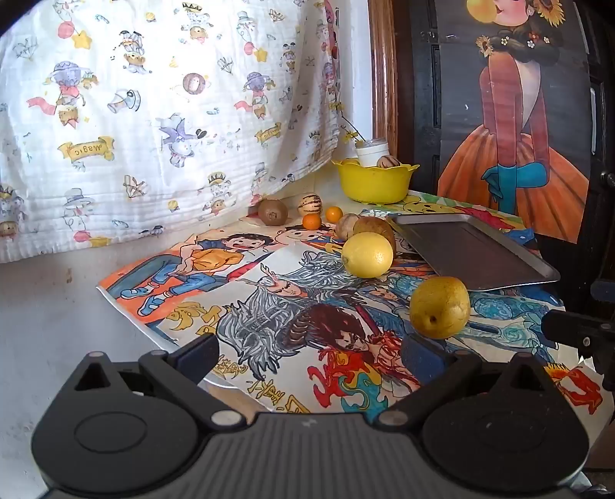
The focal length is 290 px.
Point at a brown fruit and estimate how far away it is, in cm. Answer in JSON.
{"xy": [272, 210], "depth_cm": 49.7}
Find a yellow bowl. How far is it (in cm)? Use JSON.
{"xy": [381, 186], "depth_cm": 61.9}
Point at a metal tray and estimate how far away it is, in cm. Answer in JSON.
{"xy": [460, 247], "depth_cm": 41.7}
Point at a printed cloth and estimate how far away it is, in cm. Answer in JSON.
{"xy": [146, 116], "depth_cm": 27.6}
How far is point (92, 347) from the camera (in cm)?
30.4
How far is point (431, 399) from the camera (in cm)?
6.2
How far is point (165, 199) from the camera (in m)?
0.333
